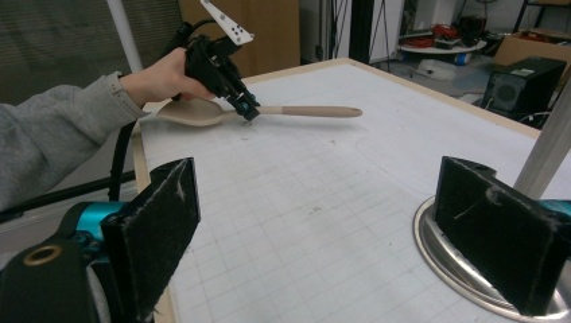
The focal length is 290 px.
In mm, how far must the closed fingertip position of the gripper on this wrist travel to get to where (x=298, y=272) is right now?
174

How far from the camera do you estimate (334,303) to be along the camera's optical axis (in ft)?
0.77

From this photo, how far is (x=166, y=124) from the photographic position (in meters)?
0.52

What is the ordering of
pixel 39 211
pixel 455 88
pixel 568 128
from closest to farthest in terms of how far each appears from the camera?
pixel 568 128
pixel 39 211
pixel 455 88

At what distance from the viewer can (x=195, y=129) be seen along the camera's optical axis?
1.630 feet

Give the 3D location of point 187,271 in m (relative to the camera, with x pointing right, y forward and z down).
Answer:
(-0.089, 0.267, 0.101)

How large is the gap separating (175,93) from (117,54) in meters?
2.01

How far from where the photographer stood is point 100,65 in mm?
2028

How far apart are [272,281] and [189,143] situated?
0.28 m

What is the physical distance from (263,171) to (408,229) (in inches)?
7.38

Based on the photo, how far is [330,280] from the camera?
0.824 feet

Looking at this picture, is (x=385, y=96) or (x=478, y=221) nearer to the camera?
(x=478, y=221)

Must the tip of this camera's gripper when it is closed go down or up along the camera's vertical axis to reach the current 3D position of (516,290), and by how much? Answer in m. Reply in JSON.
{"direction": "down", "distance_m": 0.024}

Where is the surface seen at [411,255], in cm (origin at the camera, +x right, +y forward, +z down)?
(11.6, 26.8, 8.6)

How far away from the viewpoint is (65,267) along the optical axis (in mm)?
51

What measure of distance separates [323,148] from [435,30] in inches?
125.27

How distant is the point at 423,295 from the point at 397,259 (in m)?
0.04

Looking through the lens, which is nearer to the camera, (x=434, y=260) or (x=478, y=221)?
(x=478, y=221)

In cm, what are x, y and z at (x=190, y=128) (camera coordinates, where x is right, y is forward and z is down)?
(-16.2, 50.1, -5.6)

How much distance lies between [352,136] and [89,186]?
54.49 inches

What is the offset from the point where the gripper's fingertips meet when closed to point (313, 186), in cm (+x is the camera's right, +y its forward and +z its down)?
(2.5, 24.4, 2.4)

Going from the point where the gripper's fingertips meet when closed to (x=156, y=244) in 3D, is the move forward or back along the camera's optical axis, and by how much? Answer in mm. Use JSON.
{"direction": "back", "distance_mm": 44}

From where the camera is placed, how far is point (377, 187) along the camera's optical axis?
0.35 m

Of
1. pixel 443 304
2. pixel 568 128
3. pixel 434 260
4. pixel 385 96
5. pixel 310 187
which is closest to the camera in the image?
pixel 568 128

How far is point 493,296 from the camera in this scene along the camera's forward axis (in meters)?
0.23

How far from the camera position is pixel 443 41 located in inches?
112.91

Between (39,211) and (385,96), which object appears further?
(39,211)
